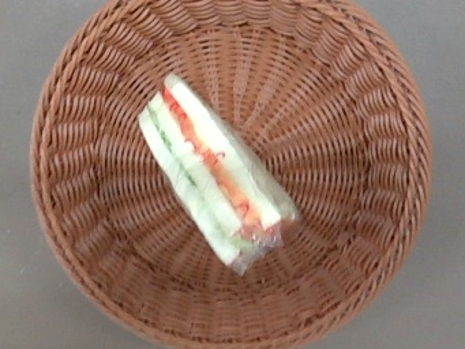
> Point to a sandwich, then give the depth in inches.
216,173, 13.4in
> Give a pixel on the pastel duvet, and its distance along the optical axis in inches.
The camera can't see the pastel duvet from here.
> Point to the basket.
362,98
